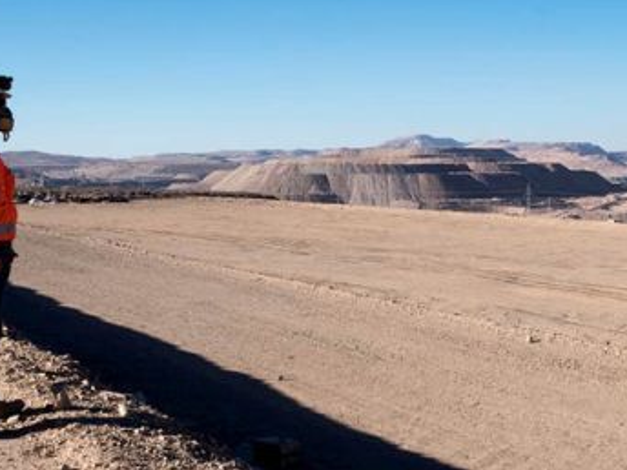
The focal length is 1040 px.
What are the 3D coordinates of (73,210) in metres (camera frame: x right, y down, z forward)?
(-11.62, -1.28, 53.50)

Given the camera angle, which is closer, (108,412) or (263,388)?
(108,412)

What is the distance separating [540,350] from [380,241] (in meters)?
22.4

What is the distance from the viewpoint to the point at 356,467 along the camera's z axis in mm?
8559

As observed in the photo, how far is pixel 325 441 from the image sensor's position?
9302mm

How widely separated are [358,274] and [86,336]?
10.8 m

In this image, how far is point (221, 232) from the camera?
40.5m

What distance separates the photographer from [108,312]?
1711cm

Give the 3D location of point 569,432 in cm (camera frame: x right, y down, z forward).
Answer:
(235, 182, 942)

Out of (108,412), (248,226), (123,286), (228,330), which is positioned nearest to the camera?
(108,412)

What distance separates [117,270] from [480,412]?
14717mm

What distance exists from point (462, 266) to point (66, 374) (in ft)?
60.5

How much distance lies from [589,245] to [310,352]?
21854 millimetres

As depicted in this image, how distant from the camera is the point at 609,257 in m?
29.2

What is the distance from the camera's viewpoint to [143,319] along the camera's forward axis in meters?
16.3

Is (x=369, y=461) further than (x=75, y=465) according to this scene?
Yes

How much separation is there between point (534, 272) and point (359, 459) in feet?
57.6

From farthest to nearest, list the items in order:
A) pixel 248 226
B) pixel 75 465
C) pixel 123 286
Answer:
1. pixel 248 226
2. pixel 123 286
3. pixel 75 465

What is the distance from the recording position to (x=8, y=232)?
694 centimetres

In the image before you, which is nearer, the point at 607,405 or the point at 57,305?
the point at 607,405

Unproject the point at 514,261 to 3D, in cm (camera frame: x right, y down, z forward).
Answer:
(560, 75, 2853)

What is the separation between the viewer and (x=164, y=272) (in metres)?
23.4

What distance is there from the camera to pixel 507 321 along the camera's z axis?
16.6 m
